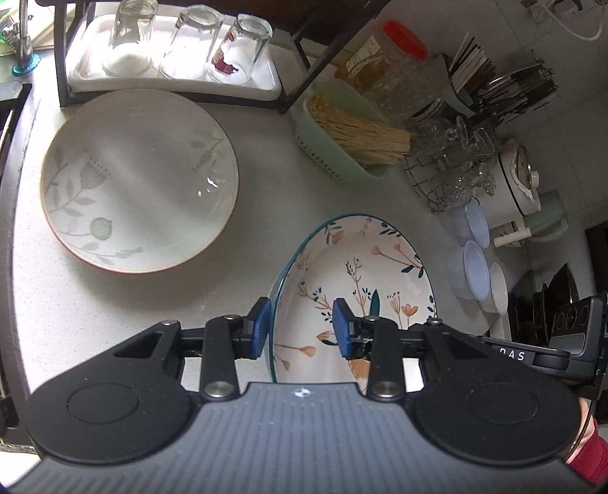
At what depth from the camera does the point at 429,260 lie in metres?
0.453

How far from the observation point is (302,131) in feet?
1.077

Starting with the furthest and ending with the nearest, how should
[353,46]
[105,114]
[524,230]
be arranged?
1. [524,230]
2. [353,46]
3. [105,114]

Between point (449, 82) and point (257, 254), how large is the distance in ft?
1.630

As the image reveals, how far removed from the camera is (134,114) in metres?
0.226

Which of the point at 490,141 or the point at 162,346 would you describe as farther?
the point at 490,141

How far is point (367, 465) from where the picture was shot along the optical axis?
0.123 feet

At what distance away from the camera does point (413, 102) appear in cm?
37.4

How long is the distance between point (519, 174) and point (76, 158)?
76.3 centimetres

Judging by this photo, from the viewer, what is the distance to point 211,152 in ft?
0.868

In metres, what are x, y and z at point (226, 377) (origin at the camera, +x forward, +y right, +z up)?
(0.065, -0.019, -0.035)

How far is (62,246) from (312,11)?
384mm

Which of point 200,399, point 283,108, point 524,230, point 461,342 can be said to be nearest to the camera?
point 200,399

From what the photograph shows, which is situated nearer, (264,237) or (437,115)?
(264,237)

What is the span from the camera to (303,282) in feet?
0.615

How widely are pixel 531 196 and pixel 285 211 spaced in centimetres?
55.2

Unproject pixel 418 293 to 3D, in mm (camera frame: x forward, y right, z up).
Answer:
(249, 109, -51)

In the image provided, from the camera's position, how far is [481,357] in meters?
0.071

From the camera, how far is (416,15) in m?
0.355

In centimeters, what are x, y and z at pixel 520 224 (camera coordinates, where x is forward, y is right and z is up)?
(57.1, 55.6, 3.8)

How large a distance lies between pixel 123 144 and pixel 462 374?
307 millimetres

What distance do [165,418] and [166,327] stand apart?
0.156ft
